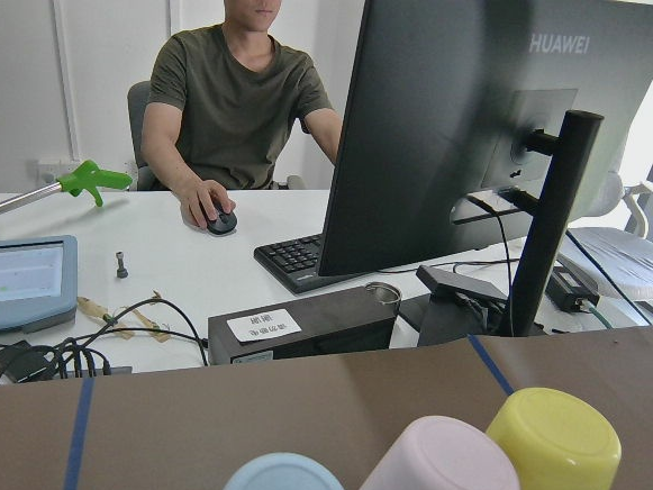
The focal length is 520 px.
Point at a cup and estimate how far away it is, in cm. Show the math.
Position in the image: (561, 446)
Endpoints: (512, 460), (615, 432)
Size in pixels = √((615 - 512)² + (460 - 432)²) = 107 px
Actual size ≈ 5.5 cm
Distance from the camera = focal length · actual size / size in pixels = 520 · 5.5 / 107 = 26.7 cm
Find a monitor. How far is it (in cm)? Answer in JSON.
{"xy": [456, 79], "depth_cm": 53.4}
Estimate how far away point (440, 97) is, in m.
0.536
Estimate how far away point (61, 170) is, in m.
2.222
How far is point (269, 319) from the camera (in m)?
0.644
